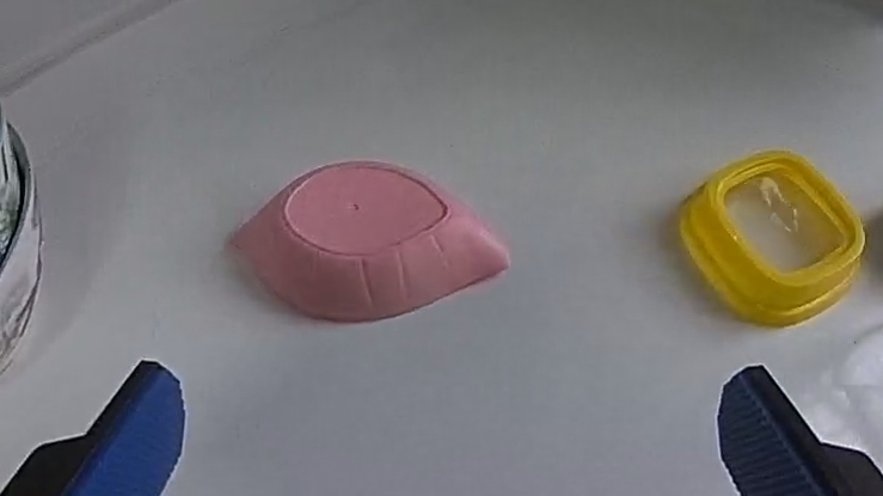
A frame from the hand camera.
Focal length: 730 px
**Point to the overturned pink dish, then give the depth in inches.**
<369, 256>, 9.4 in

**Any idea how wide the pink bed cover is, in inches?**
Can't see any pink bed cover

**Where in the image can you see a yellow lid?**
<774, 234>

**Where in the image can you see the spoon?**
No spoon in view

